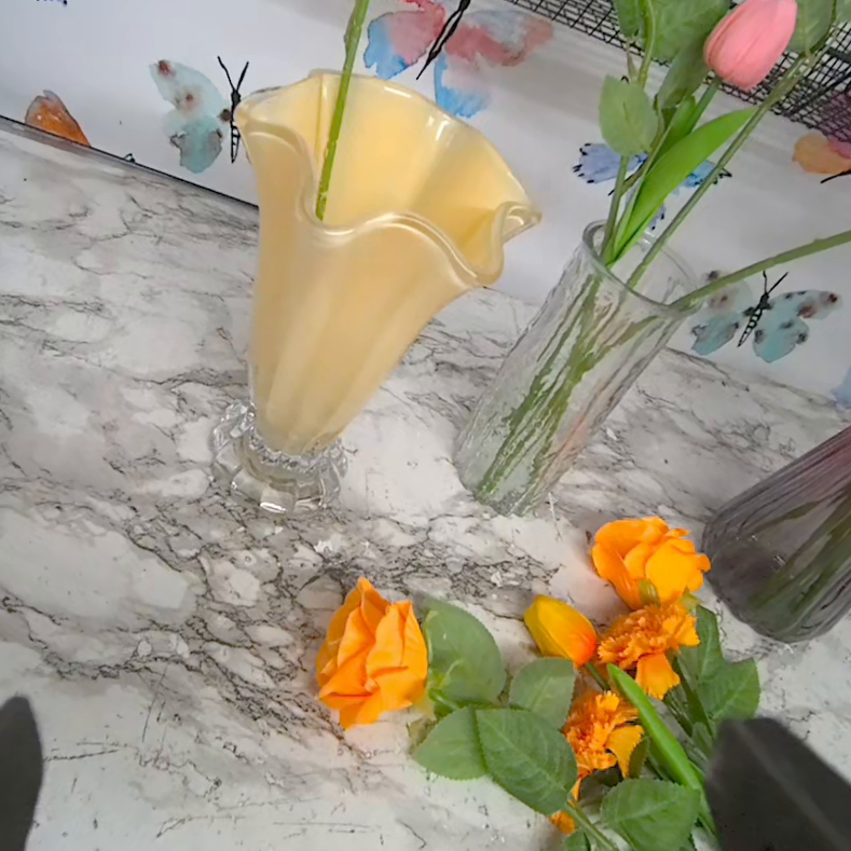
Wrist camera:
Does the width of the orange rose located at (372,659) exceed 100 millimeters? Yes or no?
no

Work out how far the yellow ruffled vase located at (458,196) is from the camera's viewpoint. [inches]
14.9 inches, roughly.

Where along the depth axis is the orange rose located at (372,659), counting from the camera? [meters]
0.365 meters, roughly.

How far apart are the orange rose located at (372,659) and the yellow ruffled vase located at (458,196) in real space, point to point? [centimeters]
Around 22.5 centimeters.

